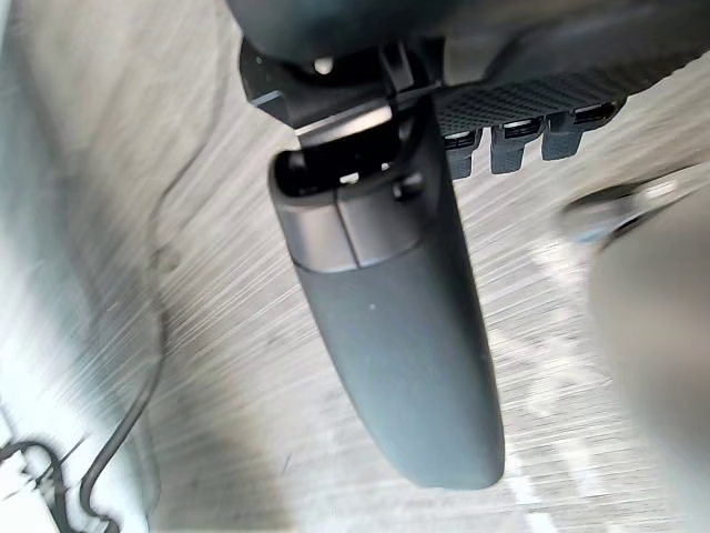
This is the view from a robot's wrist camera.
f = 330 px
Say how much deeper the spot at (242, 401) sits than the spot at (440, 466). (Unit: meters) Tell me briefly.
Measured from the camera, the spot at (242, 401) sits behind the spot at (440, 466) by 0.81 metres.
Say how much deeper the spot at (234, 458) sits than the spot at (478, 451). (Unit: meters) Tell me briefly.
Measured from the camera, the spot at (234, 458) sits behind the spot at (478, 451) by 0.85 metres.
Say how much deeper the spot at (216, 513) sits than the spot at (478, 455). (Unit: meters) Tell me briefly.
Measured from the camera, the spot at (216, 513) sits behind the spot at (478, 455) by 0.90 metres.
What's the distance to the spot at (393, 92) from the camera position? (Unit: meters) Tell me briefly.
The spot at (393, 92) is at a depth of 0.05 metres.
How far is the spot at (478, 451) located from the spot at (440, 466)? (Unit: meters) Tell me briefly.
The 3D distance between the spot at (478, 451) and the spot at (440, 466) comes to 0.01 metres.
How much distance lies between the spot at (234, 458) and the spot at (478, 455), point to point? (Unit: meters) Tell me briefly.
Straight-line distance, the spot at (234, 458) to the spot at (478, 455): 1.04 metres.
